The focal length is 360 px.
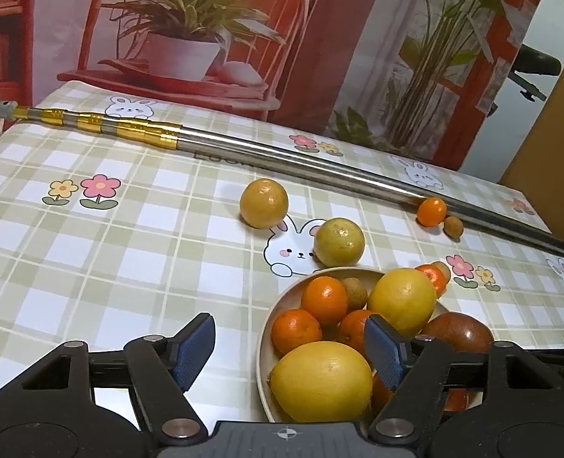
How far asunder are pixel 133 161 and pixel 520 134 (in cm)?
118.7

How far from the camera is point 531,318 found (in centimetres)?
34.8

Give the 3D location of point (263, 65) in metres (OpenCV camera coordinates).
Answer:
(-0.035, -0.307, 0.633)

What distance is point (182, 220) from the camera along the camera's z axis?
1.037ft

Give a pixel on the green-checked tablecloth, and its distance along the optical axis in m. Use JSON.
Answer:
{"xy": [52, 255], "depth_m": 0.242}

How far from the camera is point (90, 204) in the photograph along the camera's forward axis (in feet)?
0.968

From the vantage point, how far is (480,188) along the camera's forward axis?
58.9cm

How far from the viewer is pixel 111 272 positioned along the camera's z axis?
9.90 inches

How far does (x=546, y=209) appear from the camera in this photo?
0.610 metres

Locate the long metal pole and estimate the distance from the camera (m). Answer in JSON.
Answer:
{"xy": [295, 159], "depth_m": 0.407}

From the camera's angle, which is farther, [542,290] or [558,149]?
[558,149]

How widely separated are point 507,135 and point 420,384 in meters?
1.221

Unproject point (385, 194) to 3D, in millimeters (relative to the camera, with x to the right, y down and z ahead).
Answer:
(126, -43, 429)

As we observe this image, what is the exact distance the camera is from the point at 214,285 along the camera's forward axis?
0.273 m

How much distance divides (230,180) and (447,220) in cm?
26.7

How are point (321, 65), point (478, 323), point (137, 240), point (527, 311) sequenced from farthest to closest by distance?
point (321, 65), point (527, 311), point (137, 240), point (478, 323)

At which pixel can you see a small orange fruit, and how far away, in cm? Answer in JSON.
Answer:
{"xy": [431, 212], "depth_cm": 40.7}

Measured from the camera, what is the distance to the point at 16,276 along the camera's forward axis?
0.710ft

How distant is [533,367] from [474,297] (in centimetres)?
31.6

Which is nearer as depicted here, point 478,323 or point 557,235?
point 478,323
